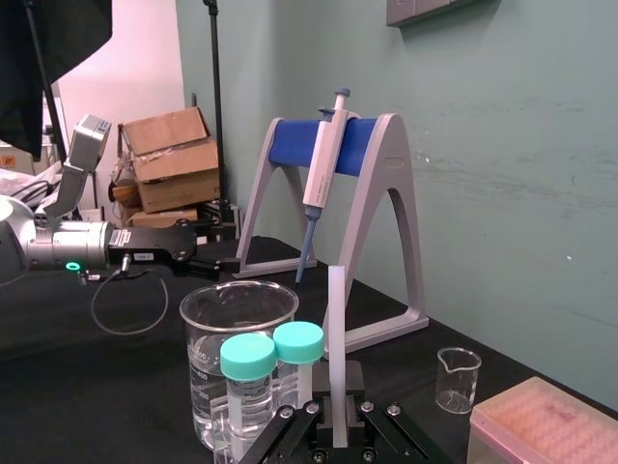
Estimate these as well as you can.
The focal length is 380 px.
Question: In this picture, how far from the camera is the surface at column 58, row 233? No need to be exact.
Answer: 41 centimetres

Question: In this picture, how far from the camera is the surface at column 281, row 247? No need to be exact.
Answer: 86 centimetres

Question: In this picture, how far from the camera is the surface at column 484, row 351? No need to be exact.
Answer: 46 centimetres

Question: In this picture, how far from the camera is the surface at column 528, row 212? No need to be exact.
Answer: 66 centimetres

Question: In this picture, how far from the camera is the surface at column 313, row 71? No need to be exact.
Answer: 117 centimetres

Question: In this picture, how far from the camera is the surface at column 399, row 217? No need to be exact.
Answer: 46 centimetres

